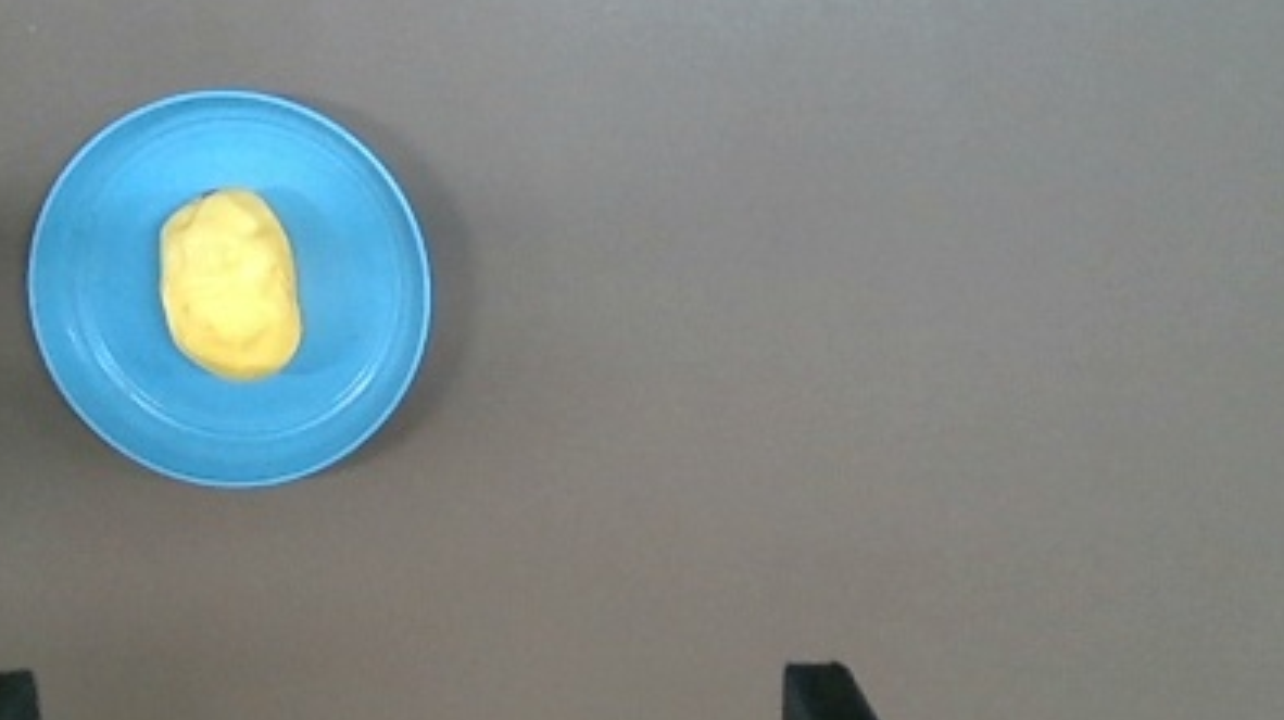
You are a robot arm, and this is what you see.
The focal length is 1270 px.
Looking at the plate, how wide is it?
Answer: 196 mm
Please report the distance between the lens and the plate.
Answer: 637 mm
